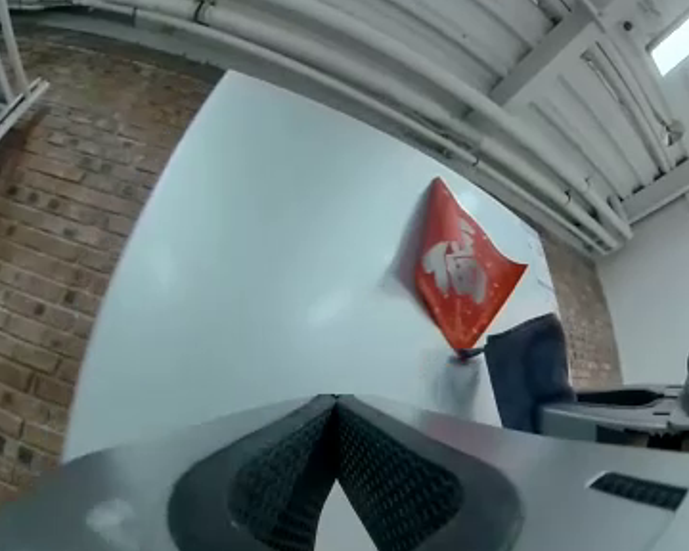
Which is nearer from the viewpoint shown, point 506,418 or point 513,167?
point 506,418

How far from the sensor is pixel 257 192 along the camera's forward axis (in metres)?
0.204

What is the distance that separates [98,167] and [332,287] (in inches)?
37.72

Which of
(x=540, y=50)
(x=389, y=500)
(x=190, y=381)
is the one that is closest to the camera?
(x=389, y=500)

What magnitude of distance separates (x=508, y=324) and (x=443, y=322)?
0.367 ft

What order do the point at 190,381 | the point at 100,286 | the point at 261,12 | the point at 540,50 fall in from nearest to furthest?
the point at 190,381
the point at 100,286
the point at 261,12
the point at 540,50

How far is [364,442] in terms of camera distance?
82mm

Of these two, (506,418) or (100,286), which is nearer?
(506,418)

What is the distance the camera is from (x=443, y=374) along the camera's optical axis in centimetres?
22.3

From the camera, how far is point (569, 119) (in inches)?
58.90

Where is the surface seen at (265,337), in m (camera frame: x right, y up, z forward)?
(-0.047, -0.038, 0.170)

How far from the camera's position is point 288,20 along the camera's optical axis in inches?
36.57

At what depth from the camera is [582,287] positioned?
76.81 inches

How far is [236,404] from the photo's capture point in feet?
0.487

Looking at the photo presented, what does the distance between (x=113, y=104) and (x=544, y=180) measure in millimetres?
2219

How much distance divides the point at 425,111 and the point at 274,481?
147.3cm

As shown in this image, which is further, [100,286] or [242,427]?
[100,286]

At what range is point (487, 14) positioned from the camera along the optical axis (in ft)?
3.439

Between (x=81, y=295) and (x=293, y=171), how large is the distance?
2.398ft

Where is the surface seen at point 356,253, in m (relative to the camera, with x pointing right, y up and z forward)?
(0.010, 0.017, 0.225)

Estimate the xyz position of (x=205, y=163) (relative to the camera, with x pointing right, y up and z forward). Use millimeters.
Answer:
(-103, 82, 192)

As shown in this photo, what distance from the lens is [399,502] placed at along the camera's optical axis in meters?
0.067

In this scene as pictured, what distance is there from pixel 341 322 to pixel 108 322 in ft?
0.469
